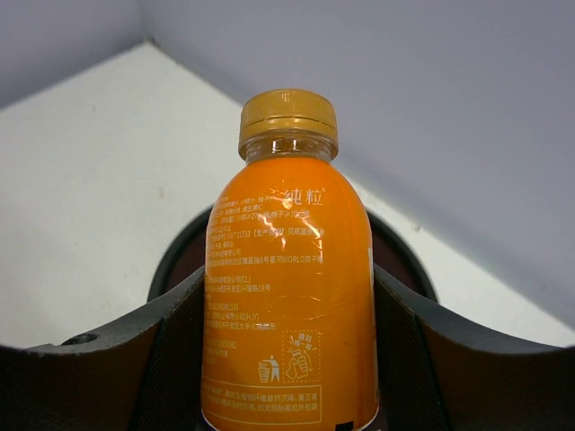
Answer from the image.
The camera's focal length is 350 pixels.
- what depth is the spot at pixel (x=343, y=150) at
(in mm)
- 633 millimetres
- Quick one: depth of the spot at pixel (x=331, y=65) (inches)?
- 21.1 inches
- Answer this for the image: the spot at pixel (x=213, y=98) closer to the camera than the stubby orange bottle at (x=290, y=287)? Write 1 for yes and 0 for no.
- 0
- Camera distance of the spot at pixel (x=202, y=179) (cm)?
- 56.8 centimetres
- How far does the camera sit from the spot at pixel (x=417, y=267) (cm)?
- 26.2 centimetres
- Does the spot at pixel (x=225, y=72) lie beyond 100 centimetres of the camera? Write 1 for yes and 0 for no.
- 0
